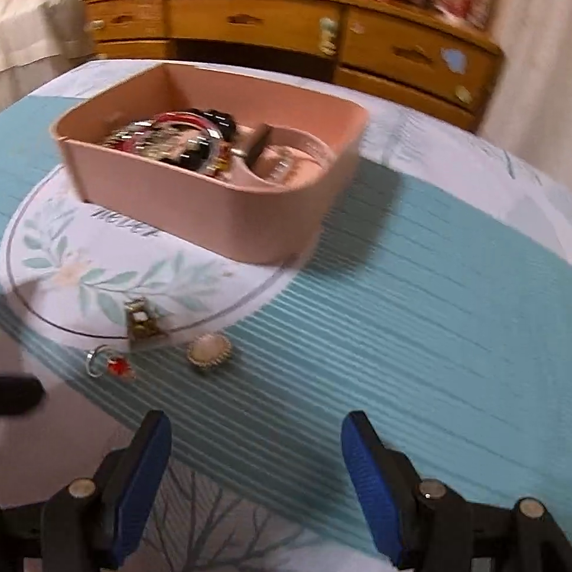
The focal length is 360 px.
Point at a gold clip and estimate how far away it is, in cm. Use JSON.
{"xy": [143, 320], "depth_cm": 15.5}
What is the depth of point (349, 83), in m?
0.69
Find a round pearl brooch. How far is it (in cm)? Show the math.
Position in the image: (207, 351)
Endpoints: (188, 362), (230, 341)
Span in the image = sqrt((230 - 188)^2 + (362 - 341)^2) = 47 px
Actual span: about 1.9 cm
Distance from the camera = focal length * actual span / span in the image = 360 * 1.9 / 47 = 14.6 cm
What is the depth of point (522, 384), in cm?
14.5
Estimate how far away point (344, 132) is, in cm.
21.2
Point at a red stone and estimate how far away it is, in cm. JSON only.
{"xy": [111, 365], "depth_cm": 14.5}
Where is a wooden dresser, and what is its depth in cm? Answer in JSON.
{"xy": [284, 29], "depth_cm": 64.5}
